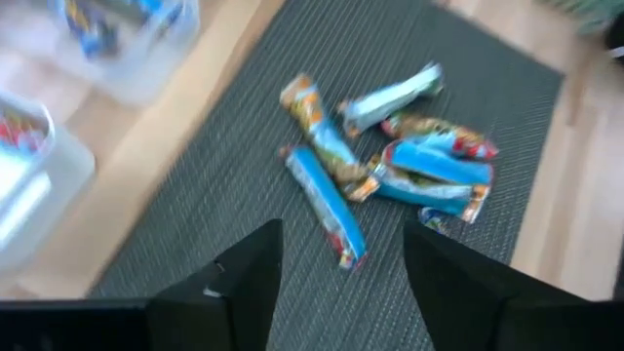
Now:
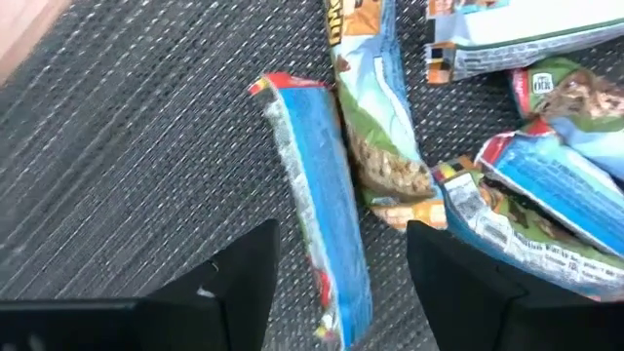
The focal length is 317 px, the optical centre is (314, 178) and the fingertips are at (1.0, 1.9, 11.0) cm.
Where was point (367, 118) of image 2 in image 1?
[330, 152]
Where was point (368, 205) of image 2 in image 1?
[344, 194]
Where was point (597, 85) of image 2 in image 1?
[415, 116]
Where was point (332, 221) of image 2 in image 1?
[331, 200]
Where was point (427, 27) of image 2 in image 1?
[341, 115]
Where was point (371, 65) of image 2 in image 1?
[325, 133]
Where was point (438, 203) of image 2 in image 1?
[373, 181]
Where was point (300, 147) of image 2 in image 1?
[307, 170]
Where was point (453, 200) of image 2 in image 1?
[379, 175]
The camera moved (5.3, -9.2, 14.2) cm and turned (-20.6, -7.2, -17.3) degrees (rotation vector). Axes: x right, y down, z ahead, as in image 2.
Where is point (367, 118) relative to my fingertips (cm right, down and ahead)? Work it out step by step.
Same point in image 1: (330, 152)
Lens distortion: small
With the camera's turn undone = (330, 152) rotated by (20.6, 7.2, 17.3) degrees = (400, 42)
Parallax in y = 42 - 118 = -76 px
Pixels from centre = 42 - 178 = -136 px
Depth = (focal length * move down - pixels from centre * move ahead) / parallax = (317 * (-9.2) - (-136) * 14.2) / (-76) = (-2916.4 - (-1931.2)) / (-76) = -985.2 / (-76) = 13.0 cm
Right of the camera = (x - centre x) * depth / focal length = (367 - 314) * 13.0 / 317 = 2.2 cm
Down from the camera = (y - centre y) * depth / focal length = (118 - 178) * 13.0 / 317 = -2.5 cm
From the fingertips = (right, down, depth) - fingertips = (2.2, -2.5, 13.0) - (1.0, 1.9, 11.0) = (1.2, -4.4, 2.0) cm
Between the fingers? no
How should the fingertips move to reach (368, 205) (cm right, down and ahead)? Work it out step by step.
Same point in image 1: (344, 194)
Lens distortion: small
With the camera's turn undone = (344, 194) rotated by (20.6, 7.2, 17.3) degrees = (398, 93)
Parallax in y = 93 - 205 = -112 px
Pixels from centre = 93 - 178 = -85 px
Depth = (focal length * move down - pixels from centre * move ahead) / parallax = (317 * (-9.2) - (-85) * 14.2) / (-112) = (-2916.4 - (-1207)) / (-112) = -1709.4 / (-112) = 15.3 cm
Right of the camera = (x - centre x) * depth / focal length = (368 - 314) * 15.3 / 317 = 2.6 cm
Down from the camera = (y - centre y) * depth / focal length = (205 - 178) * 15.3 / 317 = 1.3 cm
From the fingertips = (right, down, depth) - fingertips = (2.6, 1.3, 15.3) - (1.0, 1.9, 11.0) = (1.6, -0.6, 4.3) cm
Between the fingers? no
